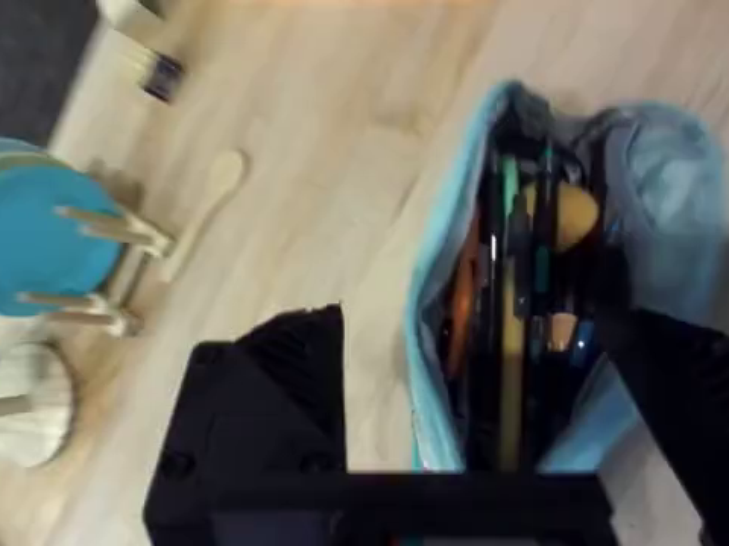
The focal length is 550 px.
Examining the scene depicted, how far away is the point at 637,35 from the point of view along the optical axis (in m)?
0.301

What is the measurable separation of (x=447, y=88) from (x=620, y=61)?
94 millimetres

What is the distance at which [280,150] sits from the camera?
0.382 m

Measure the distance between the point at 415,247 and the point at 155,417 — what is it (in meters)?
0.232

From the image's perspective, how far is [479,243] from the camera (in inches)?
11.39

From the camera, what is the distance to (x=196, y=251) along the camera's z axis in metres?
0.402

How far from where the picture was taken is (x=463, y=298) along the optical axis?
0.941 ft

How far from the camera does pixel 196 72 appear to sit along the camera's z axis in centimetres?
41.6

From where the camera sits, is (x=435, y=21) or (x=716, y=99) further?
(x=435, y=21)

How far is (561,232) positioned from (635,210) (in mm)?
39

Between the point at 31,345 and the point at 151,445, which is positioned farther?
the point at 31,345

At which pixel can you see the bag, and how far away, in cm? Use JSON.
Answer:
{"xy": [655, 167], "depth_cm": 23.4}

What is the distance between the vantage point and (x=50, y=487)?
437 mm

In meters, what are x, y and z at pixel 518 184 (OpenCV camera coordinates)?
(0.080, -0.046, 0.292)

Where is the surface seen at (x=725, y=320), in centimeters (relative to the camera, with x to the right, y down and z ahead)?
(17.6, 2.3, 27.6)

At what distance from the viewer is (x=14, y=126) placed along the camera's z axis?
186.5 centimetres

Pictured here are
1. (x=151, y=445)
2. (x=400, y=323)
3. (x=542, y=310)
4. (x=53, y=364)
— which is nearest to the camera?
(x=542, y=310)

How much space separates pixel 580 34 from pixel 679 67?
54 mm
